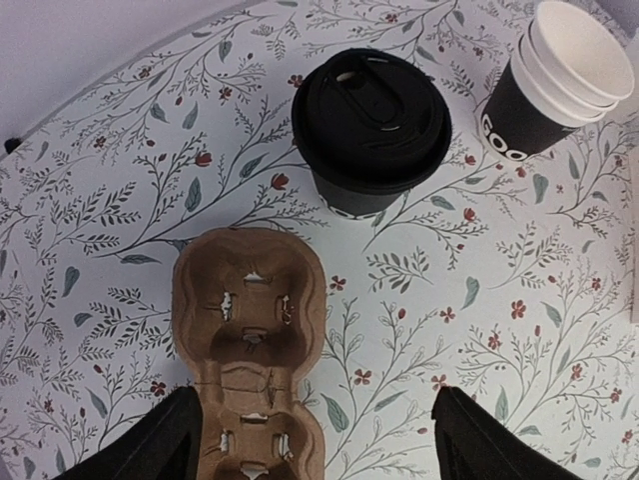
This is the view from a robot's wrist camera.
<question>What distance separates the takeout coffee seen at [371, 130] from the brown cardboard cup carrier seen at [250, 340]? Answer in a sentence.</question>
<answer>The distance of the takeout coffee seen at [371, 130] from the brown cardboard cup carrier seen at [250, 340] is about 178 mm.</answer>
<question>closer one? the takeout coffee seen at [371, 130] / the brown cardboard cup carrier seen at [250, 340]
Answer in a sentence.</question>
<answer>Of the takeout coffee seen at [371, 130] and the brown cardboard cup carrier seen at [250, 340], the one in front from the camera's view is the takeout coffee.</answer>
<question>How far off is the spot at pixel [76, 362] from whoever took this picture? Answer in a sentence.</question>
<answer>The estimated depth of the spot at pixel [76, 362] from the camera is 245 mm.</answer>
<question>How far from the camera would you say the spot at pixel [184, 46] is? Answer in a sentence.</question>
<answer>The spot at pixel [184, 46] appears at a camera distance of 324 mm.</answer>
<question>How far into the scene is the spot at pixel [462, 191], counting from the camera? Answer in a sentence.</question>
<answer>In this image, the depth of the spot at pixel [462, 191] is roughly 279 mm.</answer>
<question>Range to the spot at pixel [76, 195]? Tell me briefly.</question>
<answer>The spot at pixel [76, 195] sits 283 mm from the camera.</answer>
